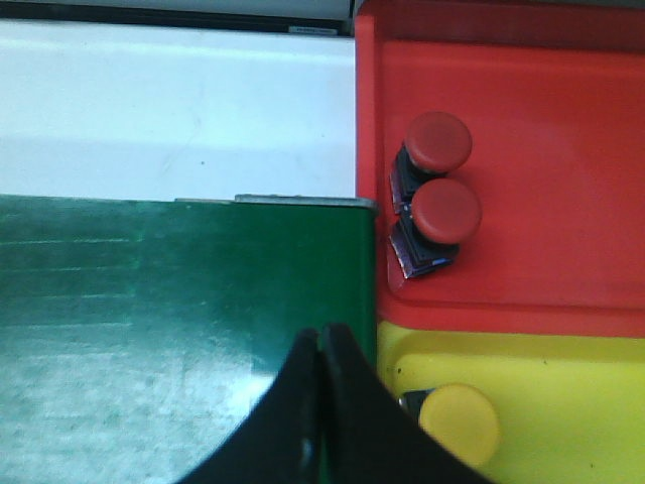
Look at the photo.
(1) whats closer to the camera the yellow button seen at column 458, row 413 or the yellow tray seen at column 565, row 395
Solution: the yellow button
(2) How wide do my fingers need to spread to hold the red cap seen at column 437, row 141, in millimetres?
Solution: about 38 mm
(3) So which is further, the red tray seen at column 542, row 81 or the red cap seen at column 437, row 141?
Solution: the red tray
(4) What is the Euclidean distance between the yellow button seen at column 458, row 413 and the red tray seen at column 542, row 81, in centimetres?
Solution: about 27.9 cm
